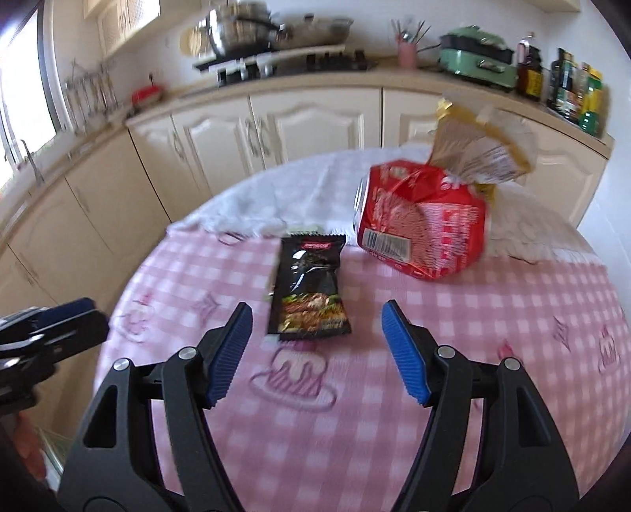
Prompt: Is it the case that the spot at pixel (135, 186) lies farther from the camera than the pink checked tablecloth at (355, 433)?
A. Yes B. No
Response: A. Yes

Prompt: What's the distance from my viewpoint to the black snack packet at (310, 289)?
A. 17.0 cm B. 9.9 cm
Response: A. 17.0 cm

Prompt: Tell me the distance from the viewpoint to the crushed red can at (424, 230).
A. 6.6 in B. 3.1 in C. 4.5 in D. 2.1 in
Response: A. 6.6 in

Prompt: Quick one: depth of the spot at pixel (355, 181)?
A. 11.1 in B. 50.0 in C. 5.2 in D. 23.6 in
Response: A. 11.1 in

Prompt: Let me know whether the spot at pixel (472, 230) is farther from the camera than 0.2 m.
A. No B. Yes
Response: A. No

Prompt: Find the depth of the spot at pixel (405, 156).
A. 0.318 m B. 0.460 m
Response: A. 0.318 m

